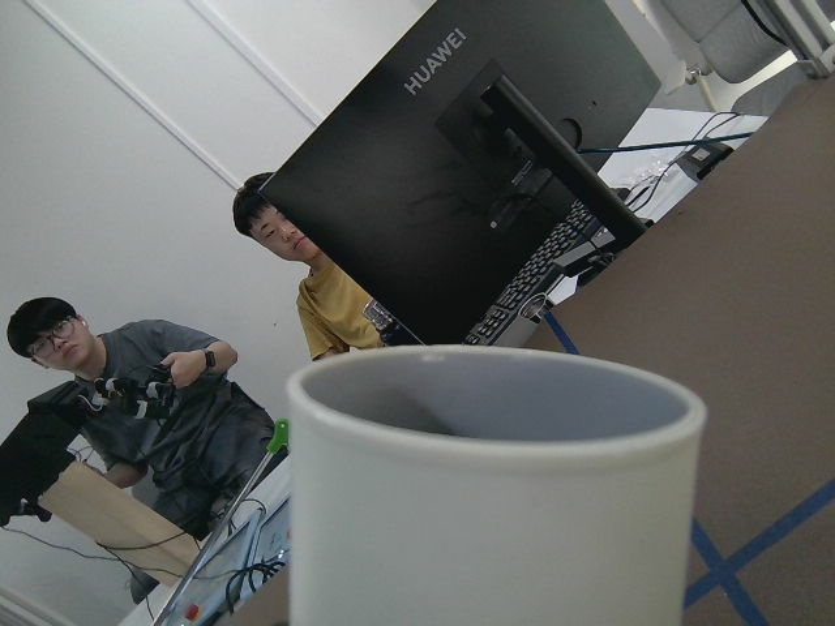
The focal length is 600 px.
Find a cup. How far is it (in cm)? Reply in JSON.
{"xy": [479, 485], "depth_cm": 8.9}
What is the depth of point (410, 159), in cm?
74.6
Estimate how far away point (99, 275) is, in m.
2.624
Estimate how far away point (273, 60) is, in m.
2.391
